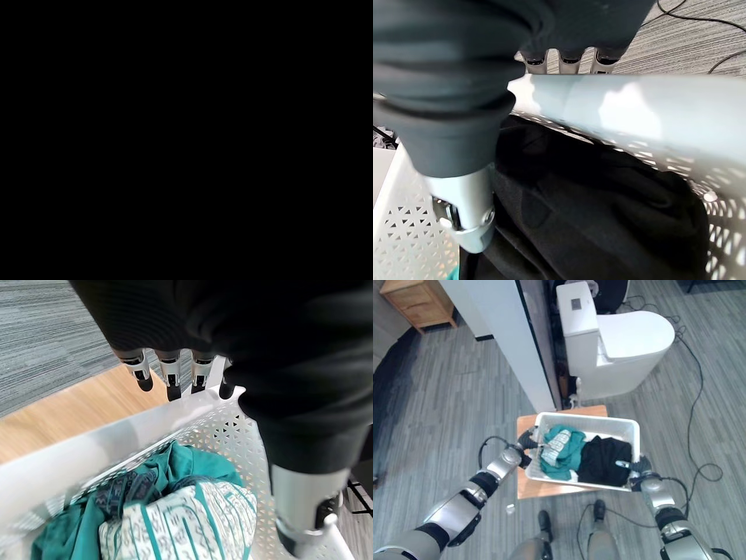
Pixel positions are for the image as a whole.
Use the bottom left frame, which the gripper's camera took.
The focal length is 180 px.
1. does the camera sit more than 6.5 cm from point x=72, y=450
yes
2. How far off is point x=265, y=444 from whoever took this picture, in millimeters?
Point x=265, y=444 sits about 59 mm away.
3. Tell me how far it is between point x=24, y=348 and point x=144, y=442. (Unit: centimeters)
Roughly 73.1 cm in a straight line.
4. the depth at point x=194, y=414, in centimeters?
Roughly 15.1 cm from the viewpoint.
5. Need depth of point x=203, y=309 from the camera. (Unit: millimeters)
Approximately 52 mm.
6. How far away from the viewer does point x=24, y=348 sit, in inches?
The camera is 22.8 in from point x=24, y=348.
